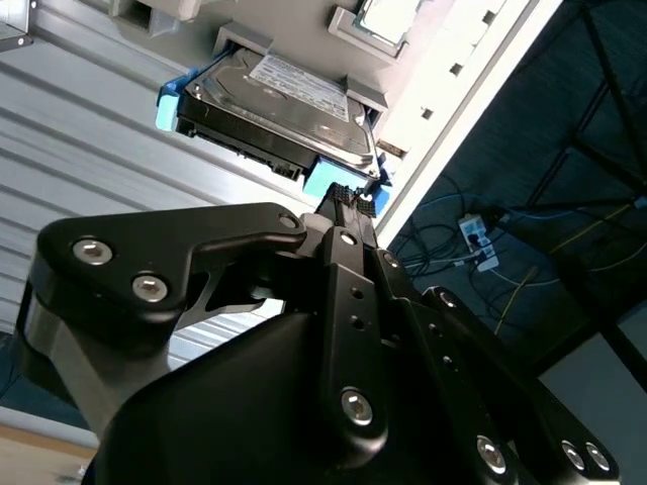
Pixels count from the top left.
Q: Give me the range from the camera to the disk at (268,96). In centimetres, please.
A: approx. 20.6 cm
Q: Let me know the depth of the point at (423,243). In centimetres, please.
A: approx. 137.0 cm
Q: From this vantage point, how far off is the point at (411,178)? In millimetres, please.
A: approx. 370 mm
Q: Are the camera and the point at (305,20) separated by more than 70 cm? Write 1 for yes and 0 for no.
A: 0
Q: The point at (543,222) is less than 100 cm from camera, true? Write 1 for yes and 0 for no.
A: 0
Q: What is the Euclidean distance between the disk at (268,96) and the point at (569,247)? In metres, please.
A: approx. 1.453 m
